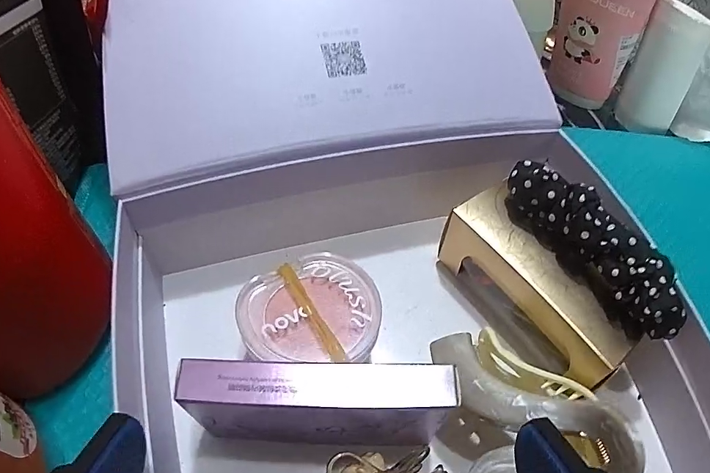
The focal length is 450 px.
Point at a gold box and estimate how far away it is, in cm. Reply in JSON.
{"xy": [534, 275], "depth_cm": 17.2}
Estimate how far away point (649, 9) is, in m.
0.235
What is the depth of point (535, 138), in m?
0.204
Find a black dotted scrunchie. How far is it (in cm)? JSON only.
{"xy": [592, 247], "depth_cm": 15.8}
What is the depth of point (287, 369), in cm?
13.5
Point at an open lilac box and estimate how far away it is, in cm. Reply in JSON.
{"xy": [152, 348], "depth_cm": 17.6}
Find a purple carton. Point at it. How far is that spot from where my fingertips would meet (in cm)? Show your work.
Where the fingertips would meet: pixel (325, 405), depth ≈ 13.1 cm
Purple carton: pixel (320, 400), depth ≈ 13.1 cm
Ahead = object depth − fingertip depth = 13.1 − 13.1 = 0.0 cm
Right of the fingertips ≈ -0.2 cm
Down from the fingertips ≈ -0.1 cm
Total distance = √(ahead² + right² + down²) = √(0.0² + (-0.2)² + (-0.1)²) = 0.2 cm
